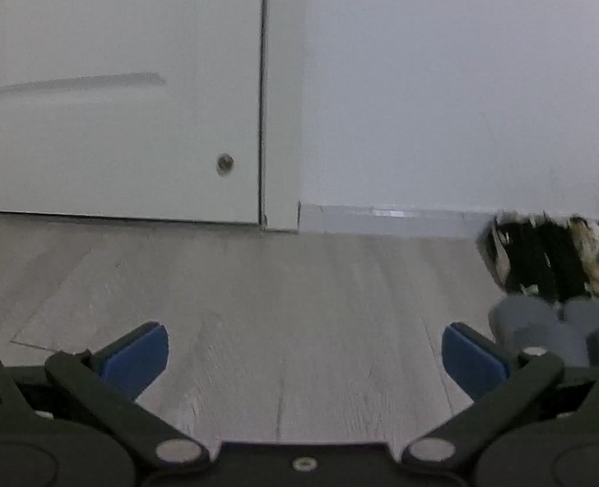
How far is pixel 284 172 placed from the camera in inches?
32.62

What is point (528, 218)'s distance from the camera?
0.77 meters

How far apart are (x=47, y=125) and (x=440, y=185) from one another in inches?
33.06

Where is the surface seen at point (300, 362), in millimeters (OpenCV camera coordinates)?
(1, 154, 550)

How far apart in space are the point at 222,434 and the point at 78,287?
404 mm

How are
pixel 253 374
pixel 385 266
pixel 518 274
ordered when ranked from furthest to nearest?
pixel 385 266 > pixel 518 274 > pixel 253 374

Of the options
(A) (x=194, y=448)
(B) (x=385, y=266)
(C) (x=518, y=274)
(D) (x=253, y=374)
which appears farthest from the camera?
(B) (x=385, y=266)

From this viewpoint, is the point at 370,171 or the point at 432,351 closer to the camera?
the point at 432,351

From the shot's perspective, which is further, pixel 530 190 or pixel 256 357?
pixel 530 190

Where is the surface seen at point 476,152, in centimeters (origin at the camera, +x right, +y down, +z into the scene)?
(34.7, -17.5, 79.1)

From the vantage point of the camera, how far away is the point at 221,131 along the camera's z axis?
0.80m

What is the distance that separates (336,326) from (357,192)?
0.32 m

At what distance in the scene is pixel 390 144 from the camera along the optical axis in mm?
797

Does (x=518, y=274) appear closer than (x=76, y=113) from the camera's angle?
Yes

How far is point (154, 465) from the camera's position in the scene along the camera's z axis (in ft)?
0.18

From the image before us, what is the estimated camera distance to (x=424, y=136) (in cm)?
78.5

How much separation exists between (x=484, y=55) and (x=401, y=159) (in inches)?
10.31

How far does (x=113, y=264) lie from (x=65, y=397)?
73.5 centimetres

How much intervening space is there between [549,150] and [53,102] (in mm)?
1044

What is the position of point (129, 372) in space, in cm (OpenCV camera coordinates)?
(-4.7, 3.6, 11.0)

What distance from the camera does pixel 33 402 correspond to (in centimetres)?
8.0

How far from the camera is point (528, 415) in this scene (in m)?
0.07

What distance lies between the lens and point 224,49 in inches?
28.53
